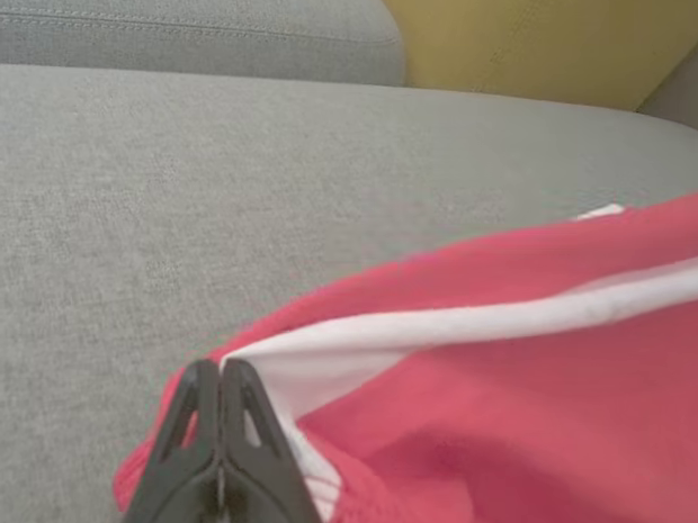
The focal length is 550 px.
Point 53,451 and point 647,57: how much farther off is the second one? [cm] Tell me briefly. About 56.0 cm.
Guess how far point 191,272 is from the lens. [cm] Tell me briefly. Depth: 20.7 cm.
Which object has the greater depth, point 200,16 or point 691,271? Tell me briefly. The more distant is point 200,16.
